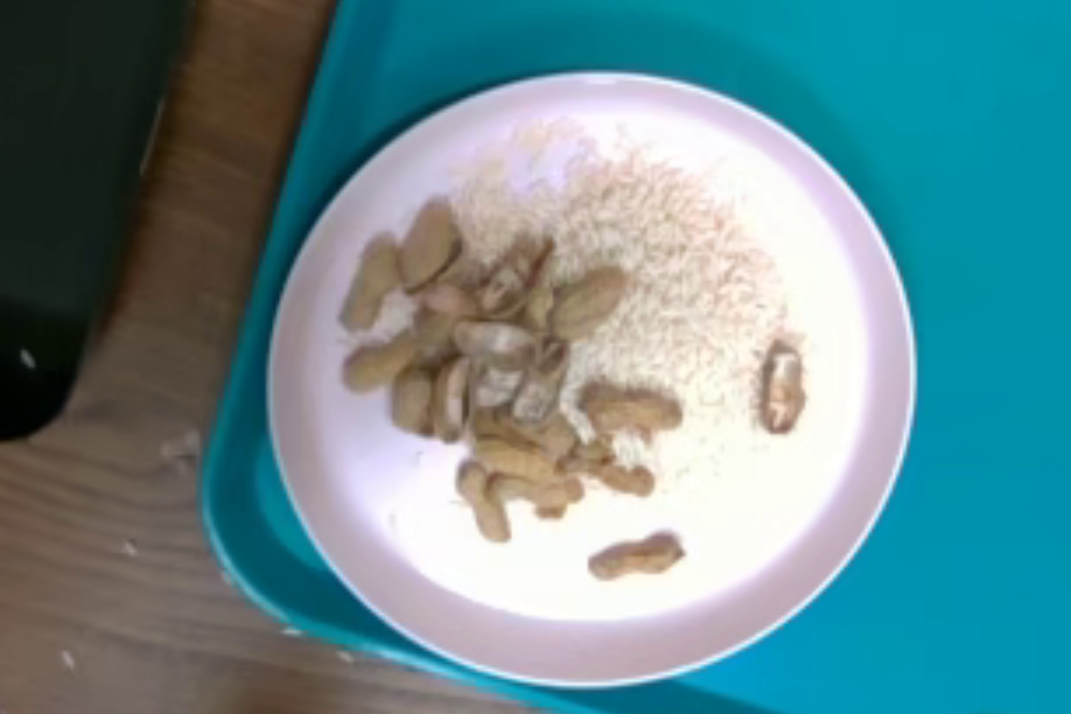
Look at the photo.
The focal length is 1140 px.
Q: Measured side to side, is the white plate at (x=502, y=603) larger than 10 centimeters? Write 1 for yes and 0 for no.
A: 1
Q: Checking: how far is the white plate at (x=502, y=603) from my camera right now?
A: 36.4 centimeters
